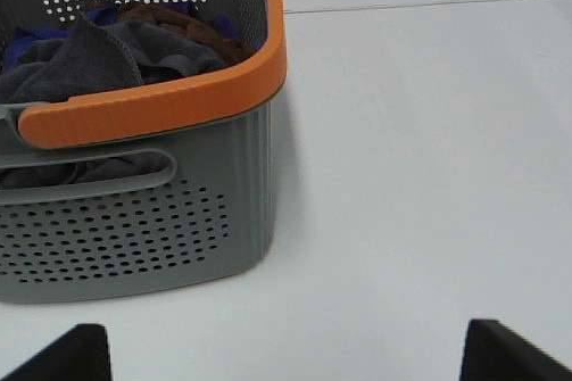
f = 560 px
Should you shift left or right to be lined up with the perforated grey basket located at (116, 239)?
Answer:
Left
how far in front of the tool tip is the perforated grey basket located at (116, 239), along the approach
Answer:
About 23.8 centimeters
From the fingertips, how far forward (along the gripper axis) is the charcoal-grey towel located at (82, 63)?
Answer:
About 34.8 centimeters
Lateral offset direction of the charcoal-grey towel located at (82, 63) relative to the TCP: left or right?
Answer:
Left
